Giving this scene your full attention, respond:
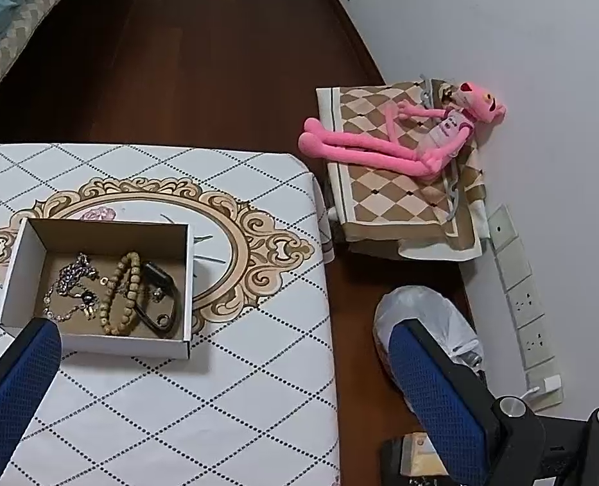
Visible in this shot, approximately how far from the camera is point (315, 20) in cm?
165.7

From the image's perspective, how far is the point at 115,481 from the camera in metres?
0.293

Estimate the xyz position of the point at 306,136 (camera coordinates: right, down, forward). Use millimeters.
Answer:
(20, -237, 867)

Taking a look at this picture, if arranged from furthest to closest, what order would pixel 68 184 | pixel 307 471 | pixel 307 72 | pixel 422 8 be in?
pixel 307 72 → pixel 422 8 → pixel 68 184 → pixel 307 471

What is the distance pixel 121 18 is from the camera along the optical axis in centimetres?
139.1

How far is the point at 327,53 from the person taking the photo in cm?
151.1

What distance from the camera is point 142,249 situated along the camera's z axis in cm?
39.8

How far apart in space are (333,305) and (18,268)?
2.347 feet

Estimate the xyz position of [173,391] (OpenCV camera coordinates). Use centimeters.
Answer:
(-11.7, 14.7, 35.4)

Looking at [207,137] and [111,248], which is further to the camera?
[207,137]

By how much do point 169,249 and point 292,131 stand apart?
89.7 centimetres

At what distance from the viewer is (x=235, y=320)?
0.408 meters

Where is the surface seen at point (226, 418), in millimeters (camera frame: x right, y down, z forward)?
(-64, 172, 354)

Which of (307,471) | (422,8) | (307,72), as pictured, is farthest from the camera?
(307,72)

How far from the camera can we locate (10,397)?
7.0 cm

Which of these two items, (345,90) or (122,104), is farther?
(122,104)

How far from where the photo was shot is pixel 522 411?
76 millimetres

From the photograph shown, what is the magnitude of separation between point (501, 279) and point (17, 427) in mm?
906

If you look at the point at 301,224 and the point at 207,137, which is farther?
the point at 207,137

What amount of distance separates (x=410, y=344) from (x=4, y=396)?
0.105 m

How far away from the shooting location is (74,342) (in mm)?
310

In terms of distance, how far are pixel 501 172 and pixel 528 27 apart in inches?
12.71

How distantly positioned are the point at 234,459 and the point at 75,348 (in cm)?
18.7
